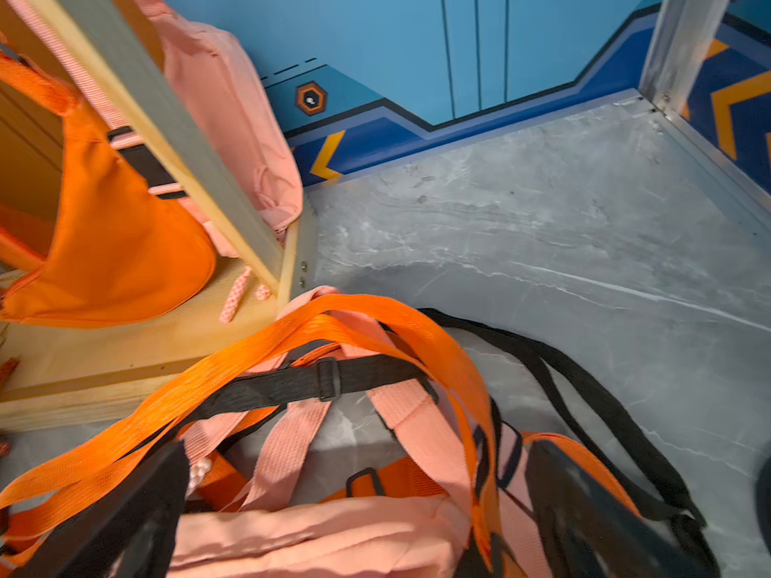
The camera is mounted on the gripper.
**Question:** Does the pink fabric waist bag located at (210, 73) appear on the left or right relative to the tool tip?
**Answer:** Left

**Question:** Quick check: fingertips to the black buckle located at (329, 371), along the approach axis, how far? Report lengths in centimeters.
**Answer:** 14.8 centimeters

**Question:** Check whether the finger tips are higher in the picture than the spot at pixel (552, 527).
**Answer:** Yes

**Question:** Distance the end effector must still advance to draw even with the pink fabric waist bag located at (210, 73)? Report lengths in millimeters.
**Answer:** 351 millimeters

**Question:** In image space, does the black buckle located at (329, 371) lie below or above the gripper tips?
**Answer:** Above

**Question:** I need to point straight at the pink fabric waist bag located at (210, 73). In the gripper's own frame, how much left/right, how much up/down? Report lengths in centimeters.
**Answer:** 16.2 centimeters to the left; 9.3 centimeters up

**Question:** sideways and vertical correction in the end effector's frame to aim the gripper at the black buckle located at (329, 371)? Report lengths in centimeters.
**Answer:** 2.5 centimeters to the left; 10.7 centimeters down

